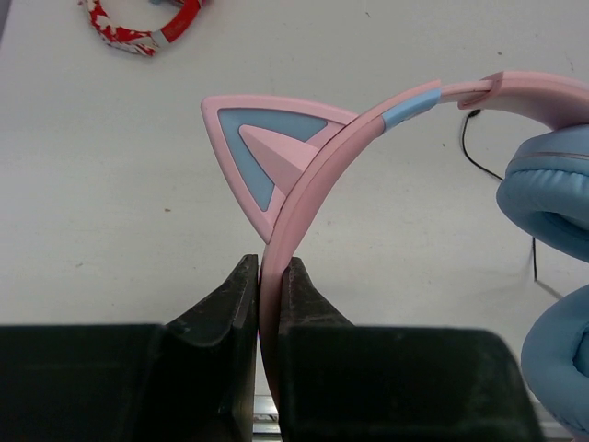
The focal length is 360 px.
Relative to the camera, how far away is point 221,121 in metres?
0.121

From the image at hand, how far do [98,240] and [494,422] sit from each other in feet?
1.539

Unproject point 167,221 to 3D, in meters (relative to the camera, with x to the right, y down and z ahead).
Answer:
(-0.146, -0.004, 0.441)

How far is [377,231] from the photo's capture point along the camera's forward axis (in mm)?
455

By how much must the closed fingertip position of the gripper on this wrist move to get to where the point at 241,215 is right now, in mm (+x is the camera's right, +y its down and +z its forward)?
(-52, -27, 299)

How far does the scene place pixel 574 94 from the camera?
0.426ft

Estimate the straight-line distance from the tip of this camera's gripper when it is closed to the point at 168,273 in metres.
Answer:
0.311

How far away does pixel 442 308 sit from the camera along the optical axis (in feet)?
1.435

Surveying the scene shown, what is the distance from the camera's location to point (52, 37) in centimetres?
49.0

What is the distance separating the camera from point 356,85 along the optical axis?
504 millimetres

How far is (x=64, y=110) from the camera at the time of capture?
0.466 metres

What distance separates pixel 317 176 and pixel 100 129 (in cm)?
44.0

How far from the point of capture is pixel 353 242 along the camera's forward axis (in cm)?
45.0

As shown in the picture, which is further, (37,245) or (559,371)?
(37,245)

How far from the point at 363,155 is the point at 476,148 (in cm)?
16.0

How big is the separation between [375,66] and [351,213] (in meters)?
0.222

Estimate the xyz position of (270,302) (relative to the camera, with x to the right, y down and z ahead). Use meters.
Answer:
(-0.006, 0.026, 0.119)

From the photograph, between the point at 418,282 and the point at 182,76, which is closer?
the point at 418,282

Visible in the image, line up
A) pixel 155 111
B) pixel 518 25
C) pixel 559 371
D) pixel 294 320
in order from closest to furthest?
pixel 294 320 < pixel 559 371 < pixel 155 111 < pixel 518 25

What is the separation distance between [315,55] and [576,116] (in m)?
0.429

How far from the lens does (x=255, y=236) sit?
444 mm

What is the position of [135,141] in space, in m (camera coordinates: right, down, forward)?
(-0.195, -0.107, 0.462)

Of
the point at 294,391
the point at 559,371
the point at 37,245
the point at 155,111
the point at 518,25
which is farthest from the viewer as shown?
the point at 518,25

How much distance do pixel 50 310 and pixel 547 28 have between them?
0.794 m

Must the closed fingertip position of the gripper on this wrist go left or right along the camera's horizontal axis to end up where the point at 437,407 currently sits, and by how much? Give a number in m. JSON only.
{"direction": "right", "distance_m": 0.017}

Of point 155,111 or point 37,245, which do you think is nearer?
point 37,245

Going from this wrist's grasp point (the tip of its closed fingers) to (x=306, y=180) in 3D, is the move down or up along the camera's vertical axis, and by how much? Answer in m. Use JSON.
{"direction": "up", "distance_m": 0.031}
